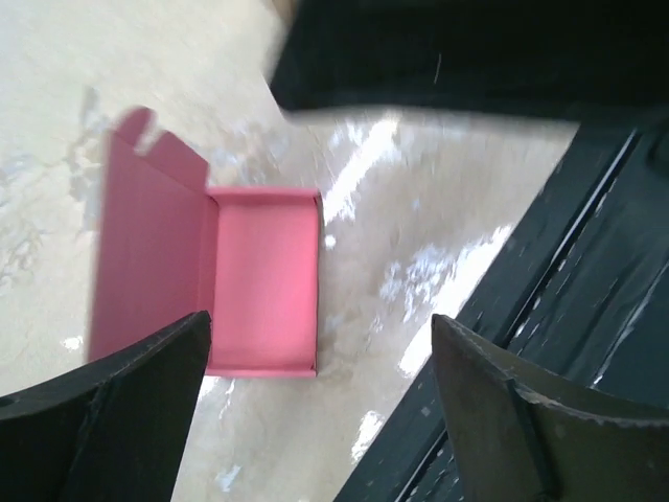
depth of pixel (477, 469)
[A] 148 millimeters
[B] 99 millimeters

[B]

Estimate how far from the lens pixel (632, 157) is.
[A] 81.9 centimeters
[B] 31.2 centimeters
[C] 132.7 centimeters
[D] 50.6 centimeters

[B]

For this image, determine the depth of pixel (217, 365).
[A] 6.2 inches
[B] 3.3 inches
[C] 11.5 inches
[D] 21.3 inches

[C]

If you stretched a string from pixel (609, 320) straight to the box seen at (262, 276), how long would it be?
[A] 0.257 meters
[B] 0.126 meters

[A]

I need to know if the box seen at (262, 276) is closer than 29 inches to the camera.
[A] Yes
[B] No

[A]

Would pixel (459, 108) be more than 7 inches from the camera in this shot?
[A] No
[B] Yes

[A]

